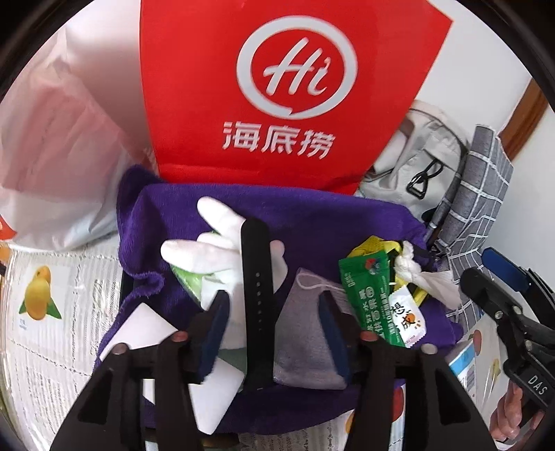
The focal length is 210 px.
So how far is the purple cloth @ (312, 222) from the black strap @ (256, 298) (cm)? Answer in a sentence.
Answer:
In the real scene, the purple cloth @ (312, 222) and the black strap @ (256, 298) are separated by 12 cm, point to point.
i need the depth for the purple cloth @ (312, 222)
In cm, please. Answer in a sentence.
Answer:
From the viewpoint of this photo, the purple cloth @ (312, 222) is 23 cm away.
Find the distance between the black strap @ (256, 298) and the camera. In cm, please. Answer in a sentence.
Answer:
The distance from the camera to the black strap @ (256, 298) is 13 cm.
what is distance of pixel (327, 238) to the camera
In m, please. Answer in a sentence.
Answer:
The estimated depth of pixel (327, 238) from the camera is 0.23 m.
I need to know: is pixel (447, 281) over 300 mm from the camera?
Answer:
no
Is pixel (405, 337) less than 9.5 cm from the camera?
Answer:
no
